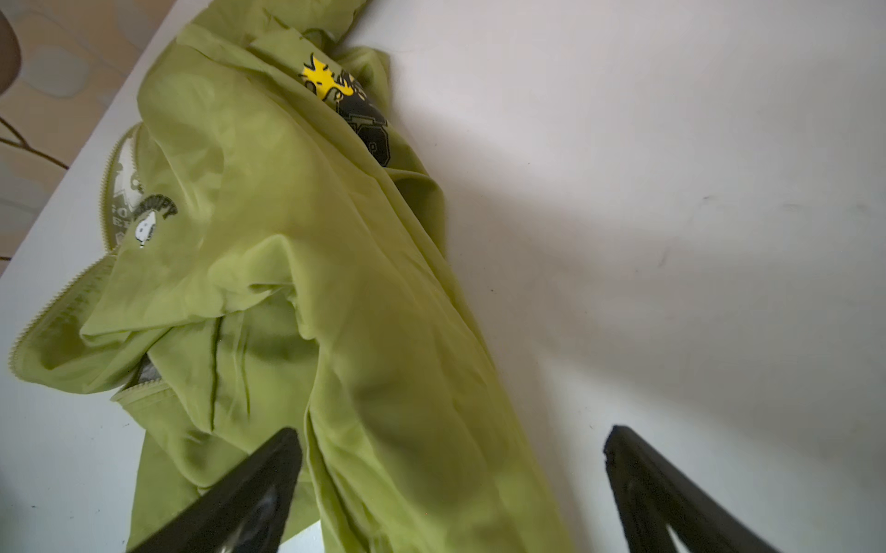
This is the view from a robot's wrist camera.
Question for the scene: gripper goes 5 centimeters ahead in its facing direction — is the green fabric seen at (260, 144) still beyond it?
Yep

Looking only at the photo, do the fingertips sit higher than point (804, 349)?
Nope

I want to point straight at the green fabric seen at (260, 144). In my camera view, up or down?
up

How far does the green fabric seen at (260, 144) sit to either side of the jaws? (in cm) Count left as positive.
10.5

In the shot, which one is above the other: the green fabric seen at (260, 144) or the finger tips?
The green fabric seen at (260, 144)

